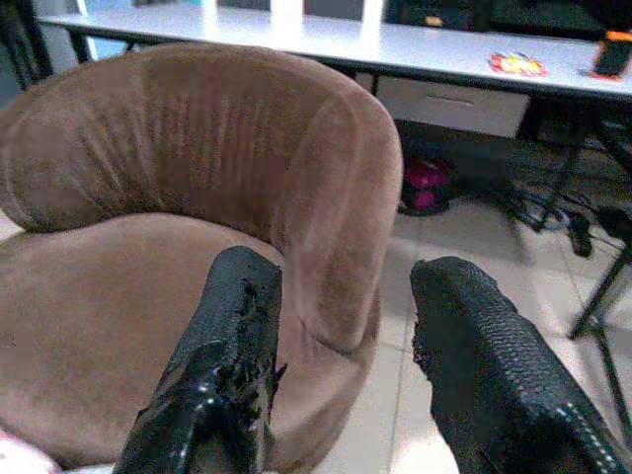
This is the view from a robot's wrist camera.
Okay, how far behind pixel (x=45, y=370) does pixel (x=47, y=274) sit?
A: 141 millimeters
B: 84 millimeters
A: 141 millimeters
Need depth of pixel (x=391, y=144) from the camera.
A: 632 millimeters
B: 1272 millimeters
A: 632 millimeters
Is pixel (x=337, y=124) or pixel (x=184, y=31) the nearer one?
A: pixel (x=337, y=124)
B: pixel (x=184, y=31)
A: pixel (x=337, y=124)
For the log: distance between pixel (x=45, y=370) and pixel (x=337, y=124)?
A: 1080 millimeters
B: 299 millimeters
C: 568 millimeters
C: 568 millimeters
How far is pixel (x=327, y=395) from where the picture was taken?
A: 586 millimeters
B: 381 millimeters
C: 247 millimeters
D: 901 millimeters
A: 586 millimeters
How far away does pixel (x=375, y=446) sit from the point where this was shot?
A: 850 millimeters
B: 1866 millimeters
A: 850 millimeters
